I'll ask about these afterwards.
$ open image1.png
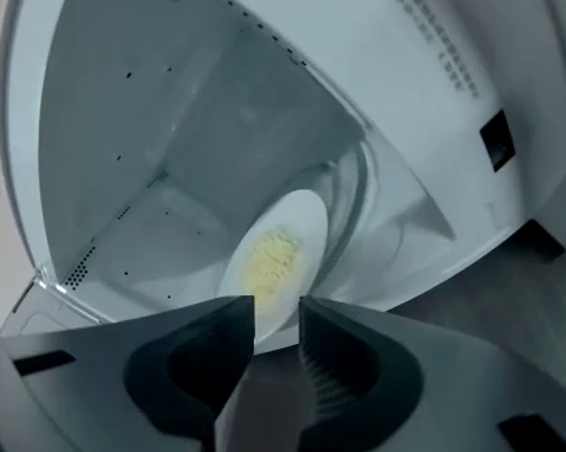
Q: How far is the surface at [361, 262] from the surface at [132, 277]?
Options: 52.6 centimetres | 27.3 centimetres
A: 27.3 centimetres
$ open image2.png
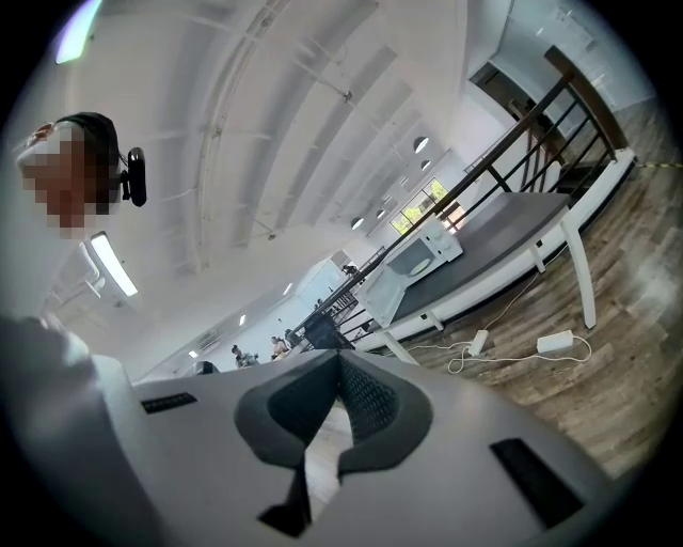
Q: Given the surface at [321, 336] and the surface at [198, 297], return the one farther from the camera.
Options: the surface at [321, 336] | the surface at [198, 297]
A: the surface at [198, 297]
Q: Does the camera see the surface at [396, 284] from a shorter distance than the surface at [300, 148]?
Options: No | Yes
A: Yes
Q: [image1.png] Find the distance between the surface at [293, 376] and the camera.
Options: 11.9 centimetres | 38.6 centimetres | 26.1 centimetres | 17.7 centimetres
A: 17.7 centimetres
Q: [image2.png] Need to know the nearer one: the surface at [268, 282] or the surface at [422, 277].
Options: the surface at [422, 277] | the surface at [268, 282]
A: the surface at [422, 277]
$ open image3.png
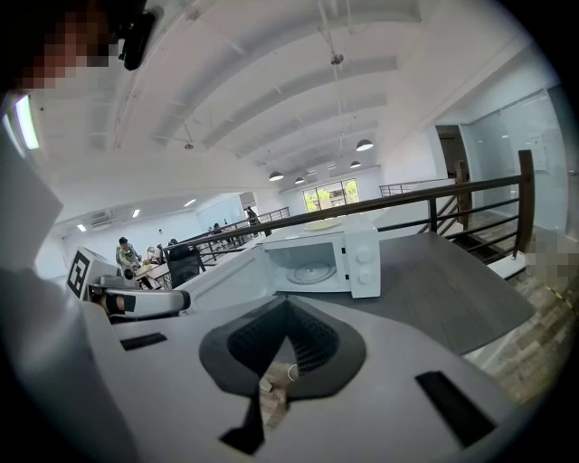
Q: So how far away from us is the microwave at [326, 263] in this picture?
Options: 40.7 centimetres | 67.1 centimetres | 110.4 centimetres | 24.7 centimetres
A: 67.1 centimetres
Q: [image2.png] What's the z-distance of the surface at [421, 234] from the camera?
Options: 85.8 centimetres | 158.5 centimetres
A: 85.8 centimetres
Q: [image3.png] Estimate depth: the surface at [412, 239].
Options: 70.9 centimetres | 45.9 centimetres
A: 70.9 centimetres
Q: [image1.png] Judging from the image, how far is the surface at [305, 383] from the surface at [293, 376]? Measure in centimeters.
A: 1.6 centimetres
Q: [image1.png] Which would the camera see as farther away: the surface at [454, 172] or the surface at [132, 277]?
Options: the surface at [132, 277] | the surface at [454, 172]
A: the surface at [132, 277]
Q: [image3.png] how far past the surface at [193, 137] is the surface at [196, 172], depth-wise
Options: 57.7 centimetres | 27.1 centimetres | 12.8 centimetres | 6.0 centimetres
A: 57.7 centimetres
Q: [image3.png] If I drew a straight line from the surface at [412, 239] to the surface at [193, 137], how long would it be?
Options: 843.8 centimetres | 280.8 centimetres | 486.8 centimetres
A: 486.8 centimetres
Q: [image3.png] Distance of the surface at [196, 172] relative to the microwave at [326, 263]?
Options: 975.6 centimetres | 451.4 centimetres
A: 451.4 centimetres
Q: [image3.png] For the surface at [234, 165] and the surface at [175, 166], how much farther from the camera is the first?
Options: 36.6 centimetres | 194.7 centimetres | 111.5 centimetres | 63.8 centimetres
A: 194.7 centimetres
